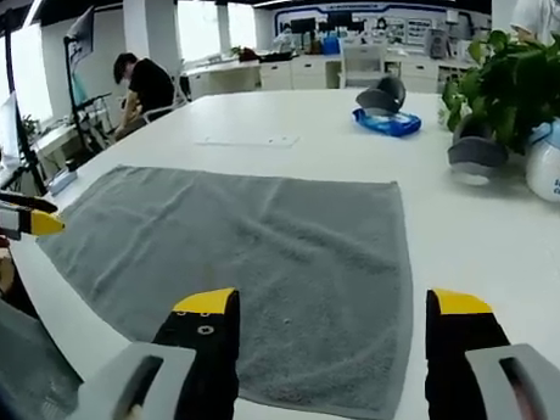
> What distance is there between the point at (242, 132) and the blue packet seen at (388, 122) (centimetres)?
~38.4cm
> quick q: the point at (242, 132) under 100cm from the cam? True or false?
true
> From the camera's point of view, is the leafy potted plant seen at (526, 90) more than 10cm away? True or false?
true
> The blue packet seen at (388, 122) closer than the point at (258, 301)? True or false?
false
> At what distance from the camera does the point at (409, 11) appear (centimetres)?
~420.8cm
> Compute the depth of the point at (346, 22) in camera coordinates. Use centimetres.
~463.4cm
